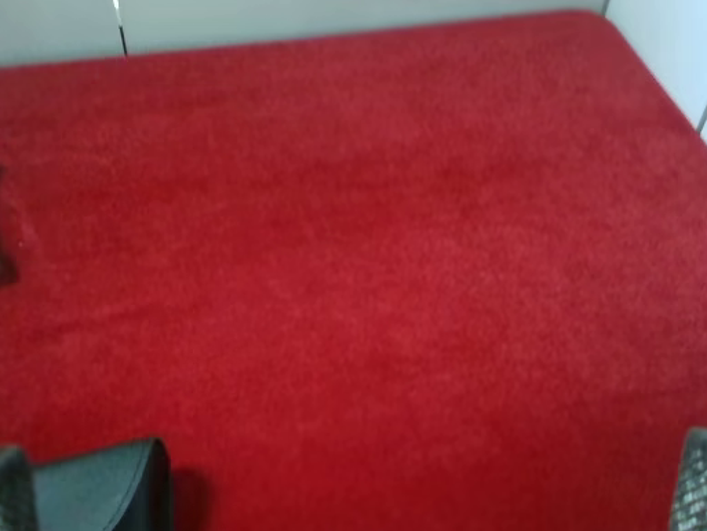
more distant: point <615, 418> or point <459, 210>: Point <459, 210>
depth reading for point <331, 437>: 43 cm
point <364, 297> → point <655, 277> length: 18 cm
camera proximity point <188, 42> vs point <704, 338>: Point <704, 338>
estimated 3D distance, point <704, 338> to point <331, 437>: 22 cm
